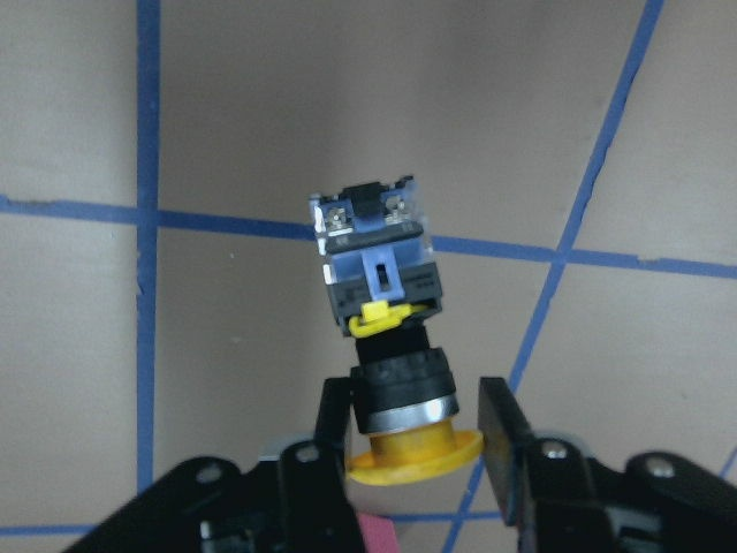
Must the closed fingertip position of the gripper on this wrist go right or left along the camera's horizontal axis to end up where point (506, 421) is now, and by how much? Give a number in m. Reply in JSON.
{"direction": "right", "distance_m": 0.019}

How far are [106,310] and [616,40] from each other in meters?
0.304

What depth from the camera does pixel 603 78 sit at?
0.932 ft

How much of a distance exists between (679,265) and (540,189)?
0.403 feet

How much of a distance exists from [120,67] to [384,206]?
0.546 ft

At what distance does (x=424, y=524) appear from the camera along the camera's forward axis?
16.72 inches

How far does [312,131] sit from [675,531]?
225mm

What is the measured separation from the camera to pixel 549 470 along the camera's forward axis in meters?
0.102

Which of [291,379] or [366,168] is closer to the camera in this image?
[366,168]

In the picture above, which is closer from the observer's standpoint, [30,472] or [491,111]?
[491,111]

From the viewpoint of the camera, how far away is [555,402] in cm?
38.9

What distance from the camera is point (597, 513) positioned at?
83 mm

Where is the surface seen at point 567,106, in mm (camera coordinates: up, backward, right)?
(90, -287, 101)

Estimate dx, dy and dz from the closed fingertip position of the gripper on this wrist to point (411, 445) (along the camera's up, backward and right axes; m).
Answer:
(-0.004, 0.023, -0.003)

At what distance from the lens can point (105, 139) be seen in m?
0.251

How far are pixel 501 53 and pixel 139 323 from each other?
239 mm

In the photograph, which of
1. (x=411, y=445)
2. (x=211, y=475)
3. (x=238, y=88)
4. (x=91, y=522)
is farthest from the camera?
(x=91, y=522)

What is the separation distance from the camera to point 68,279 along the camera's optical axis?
10.98 inches

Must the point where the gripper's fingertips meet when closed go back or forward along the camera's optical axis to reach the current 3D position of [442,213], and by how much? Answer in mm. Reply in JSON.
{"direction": "forward", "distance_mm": 143}

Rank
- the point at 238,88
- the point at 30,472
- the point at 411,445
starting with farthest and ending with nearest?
1. the point at 30,472
2. the point at 238,88
3. the point at 411,445

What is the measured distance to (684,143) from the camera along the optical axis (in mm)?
311

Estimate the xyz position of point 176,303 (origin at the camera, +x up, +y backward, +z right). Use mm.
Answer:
(-16, -297, -111)

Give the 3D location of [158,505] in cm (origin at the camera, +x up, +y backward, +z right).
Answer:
(-4.0, -9.4, -3.8)

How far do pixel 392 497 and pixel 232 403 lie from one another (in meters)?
0.149

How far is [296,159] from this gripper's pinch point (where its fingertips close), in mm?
158

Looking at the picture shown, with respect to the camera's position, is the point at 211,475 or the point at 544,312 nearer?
the point at 211,475

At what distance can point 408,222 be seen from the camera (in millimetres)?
142
